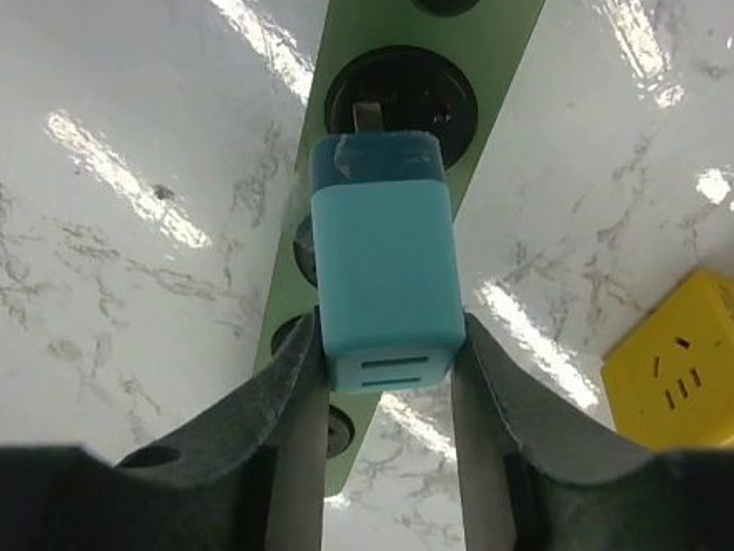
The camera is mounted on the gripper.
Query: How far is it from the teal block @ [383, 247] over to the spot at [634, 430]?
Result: 15cm
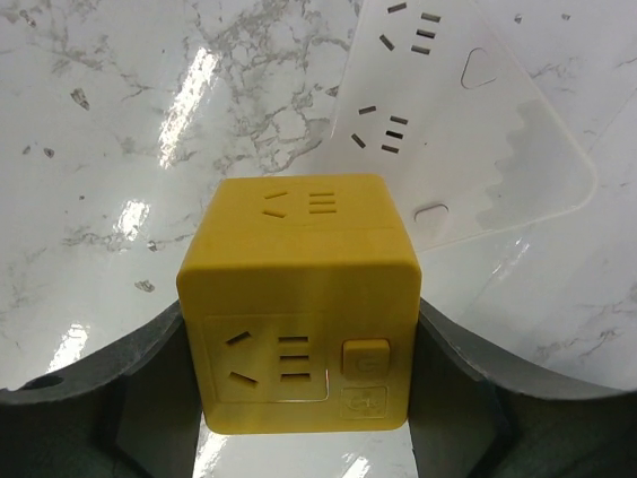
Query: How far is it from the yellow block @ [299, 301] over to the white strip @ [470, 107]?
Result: 13cm
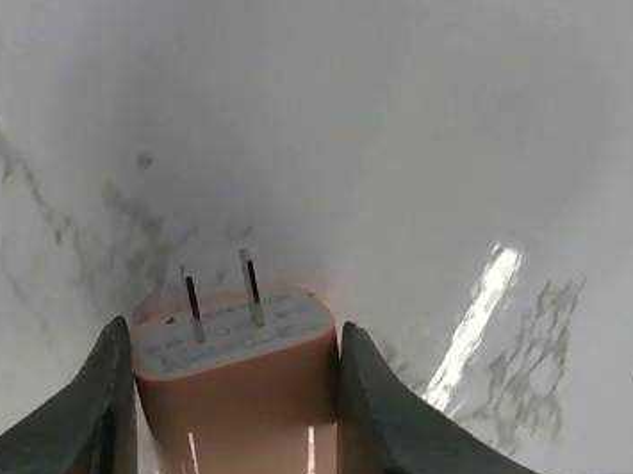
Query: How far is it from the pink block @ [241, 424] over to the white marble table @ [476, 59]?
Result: 9cm
